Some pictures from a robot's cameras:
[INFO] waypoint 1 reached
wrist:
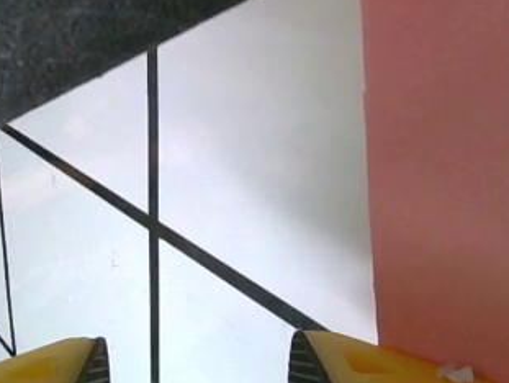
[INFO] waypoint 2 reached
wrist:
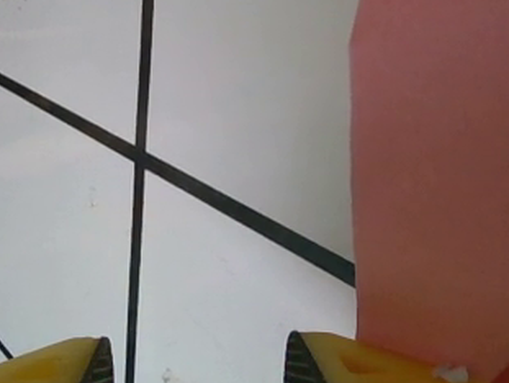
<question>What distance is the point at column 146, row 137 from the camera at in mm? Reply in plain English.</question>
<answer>The point at column 146, row 137 sits about 137 millimeters away.</answer>
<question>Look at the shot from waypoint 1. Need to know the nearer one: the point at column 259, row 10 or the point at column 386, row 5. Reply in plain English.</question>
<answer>That would be the point at column 386, row 5.</answer>
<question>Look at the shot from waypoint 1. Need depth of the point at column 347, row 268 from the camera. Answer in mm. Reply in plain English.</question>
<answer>I'd estimate 108 millimeters.</answer>
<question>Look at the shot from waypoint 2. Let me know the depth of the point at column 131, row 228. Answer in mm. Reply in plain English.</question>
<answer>That's 149 millimeters.</answer>
